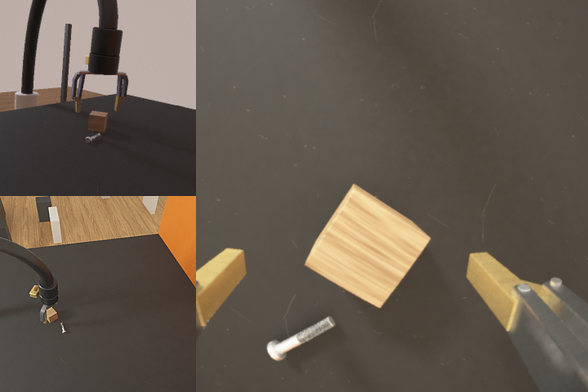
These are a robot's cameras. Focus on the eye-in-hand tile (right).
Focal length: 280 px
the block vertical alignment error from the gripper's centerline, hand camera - 0.007 m up
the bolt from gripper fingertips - 0.091 m
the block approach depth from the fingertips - 0.010 m
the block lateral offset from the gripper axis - 0.005 m to the right
